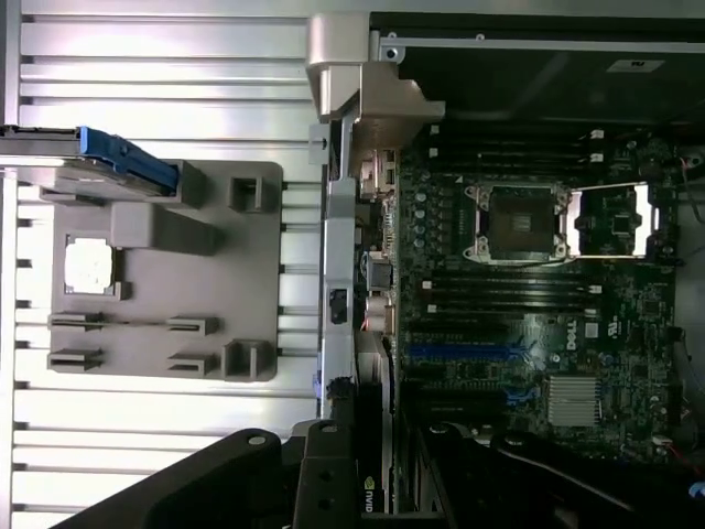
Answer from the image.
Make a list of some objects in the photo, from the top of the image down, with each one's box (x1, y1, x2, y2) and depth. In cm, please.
- green computer motherboard: [393, 122, 681, 462]; 38.9 cm
- silver heat sink: [549, 376, 599, 427]; 38.4 cm

